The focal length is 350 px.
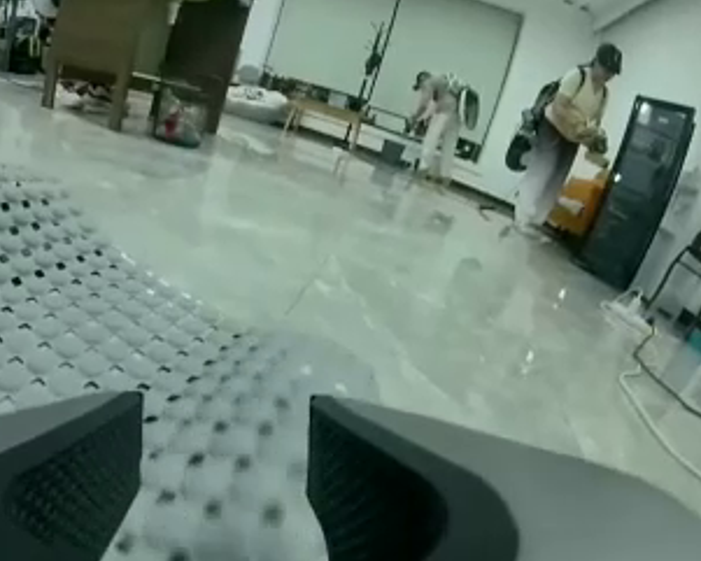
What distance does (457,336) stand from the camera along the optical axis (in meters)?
0.550

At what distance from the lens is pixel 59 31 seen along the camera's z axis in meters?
0.746

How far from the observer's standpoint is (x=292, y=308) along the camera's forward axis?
1.404 ft

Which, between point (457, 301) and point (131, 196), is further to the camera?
point (457, 301)

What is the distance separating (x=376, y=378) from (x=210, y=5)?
5.483 feet

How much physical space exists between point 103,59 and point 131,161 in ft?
1.591

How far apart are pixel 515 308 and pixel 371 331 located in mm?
483

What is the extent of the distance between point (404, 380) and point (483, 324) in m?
0.297

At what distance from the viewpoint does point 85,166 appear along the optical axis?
1.820 feet

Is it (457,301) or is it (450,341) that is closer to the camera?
(450,341)

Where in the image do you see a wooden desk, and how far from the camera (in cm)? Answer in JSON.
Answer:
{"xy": [140, 8], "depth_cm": 72.8}

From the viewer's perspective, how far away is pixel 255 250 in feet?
1.751

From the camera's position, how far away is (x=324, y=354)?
0.345 meters

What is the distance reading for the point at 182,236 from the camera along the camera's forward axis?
476 mm

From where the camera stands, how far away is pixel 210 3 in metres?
1.198

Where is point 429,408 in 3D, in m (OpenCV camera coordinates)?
(0.082, 0.127, 0.366)

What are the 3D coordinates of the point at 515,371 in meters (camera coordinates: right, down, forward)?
(0.239, 0.130, 0.523)
